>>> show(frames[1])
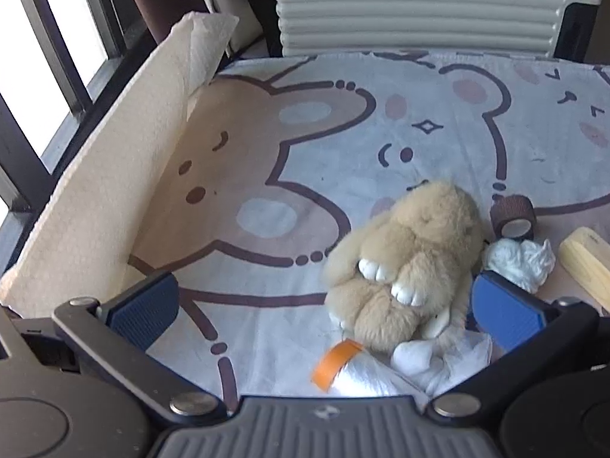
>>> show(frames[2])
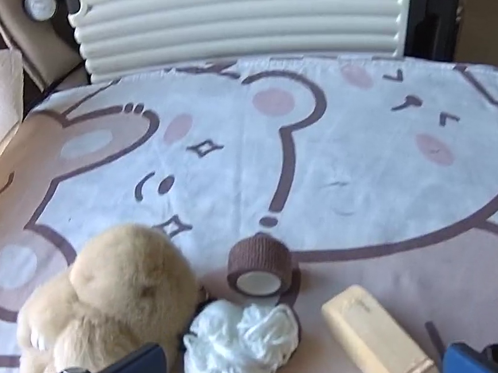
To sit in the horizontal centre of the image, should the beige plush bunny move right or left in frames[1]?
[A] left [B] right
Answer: A
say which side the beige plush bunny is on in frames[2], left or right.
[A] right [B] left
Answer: B
